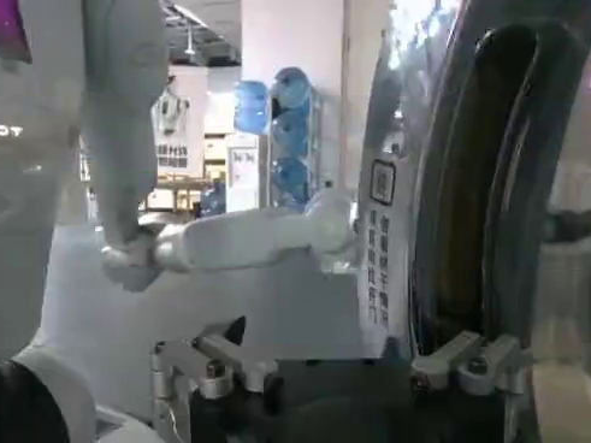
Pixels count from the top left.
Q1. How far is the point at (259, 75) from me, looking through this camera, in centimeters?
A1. ~373.8 cm.

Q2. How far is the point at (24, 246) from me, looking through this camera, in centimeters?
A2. ~29.7 cm.

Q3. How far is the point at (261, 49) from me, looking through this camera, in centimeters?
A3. ~369.9 cm.

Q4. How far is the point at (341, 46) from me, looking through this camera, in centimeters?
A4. ~353.7 cm.

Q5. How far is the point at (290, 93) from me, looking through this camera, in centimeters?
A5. ~341.5 cm.

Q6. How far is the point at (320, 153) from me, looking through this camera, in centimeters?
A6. ~368.6 cm.

